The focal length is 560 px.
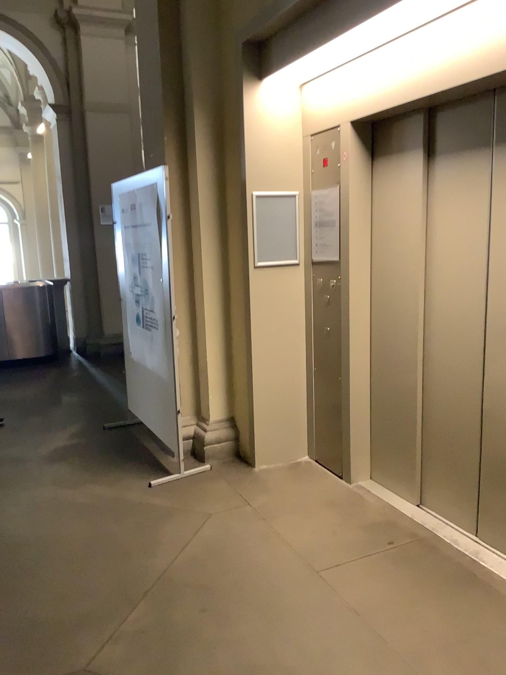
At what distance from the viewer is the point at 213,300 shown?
12.7ft

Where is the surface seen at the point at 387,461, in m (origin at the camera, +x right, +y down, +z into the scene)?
(0.79, 0.74, 3.32)

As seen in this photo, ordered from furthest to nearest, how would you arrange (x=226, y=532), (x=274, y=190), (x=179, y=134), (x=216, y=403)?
(x=216, y=403) > (x=179, y=134) > (x=274, y=190) > (x=226, y=532)

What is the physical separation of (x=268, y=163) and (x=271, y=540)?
2.17m

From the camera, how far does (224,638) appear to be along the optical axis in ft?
7.02

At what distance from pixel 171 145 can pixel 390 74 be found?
1.58 metres

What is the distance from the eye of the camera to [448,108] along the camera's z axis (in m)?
2.63

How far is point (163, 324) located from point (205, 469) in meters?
1.01

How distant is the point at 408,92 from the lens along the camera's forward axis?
2574 millimetres

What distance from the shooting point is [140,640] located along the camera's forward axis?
2148mm

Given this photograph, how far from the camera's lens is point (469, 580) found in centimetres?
245

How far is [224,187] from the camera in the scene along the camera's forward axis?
370 cm

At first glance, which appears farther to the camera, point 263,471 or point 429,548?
point 263,471

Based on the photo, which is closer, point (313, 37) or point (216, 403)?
point (313, 37)

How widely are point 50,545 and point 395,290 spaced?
225 centimetres

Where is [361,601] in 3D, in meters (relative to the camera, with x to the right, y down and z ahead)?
(0.44, 1.10, 2.33)

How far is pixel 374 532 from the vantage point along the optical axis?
2.86 metres

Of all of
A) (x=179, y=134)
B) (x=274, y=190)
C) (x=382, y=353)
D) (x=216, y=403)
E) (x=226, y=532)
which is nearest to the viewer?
(x=226, y=532)

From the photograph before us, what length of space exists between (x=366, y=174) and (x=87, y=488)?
250cm

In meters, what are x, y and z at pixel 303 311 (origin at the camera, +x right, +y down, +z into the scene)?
(0.32, -0.16, 3.69)

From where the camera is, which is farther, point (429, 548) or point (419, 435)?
point (419, 435)

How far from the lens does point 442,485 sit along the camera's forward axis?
2.96 metres

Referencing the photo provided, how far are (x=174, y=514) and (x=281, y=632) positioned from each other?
1115mm
